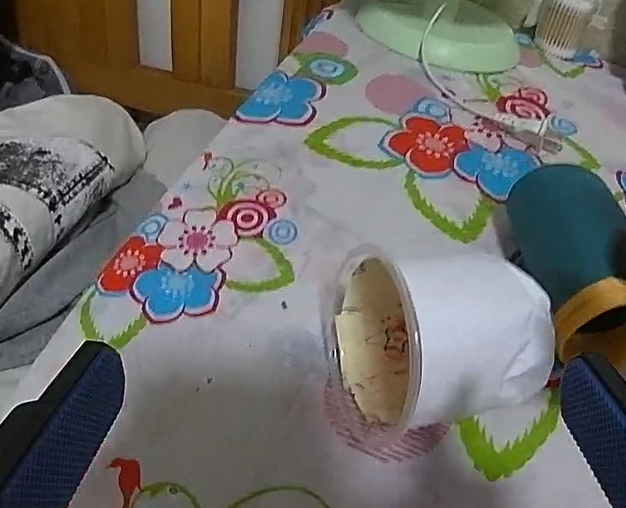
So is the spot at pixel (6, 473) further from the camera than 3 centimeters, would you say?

yep

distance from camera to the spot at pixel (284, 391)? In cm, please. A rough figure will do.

22 centimeters or so.

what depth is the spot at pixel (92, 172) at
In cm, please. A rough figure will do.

Depth: 47 centimeters.

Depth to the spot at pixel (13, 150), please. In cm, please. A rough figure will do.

Somewhere near 43 centimeters.

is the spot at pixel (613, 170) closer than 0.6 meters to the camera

yep

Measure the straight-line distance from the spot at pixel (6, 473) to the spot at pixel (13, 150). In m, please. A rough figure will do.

approx 0.45 meters

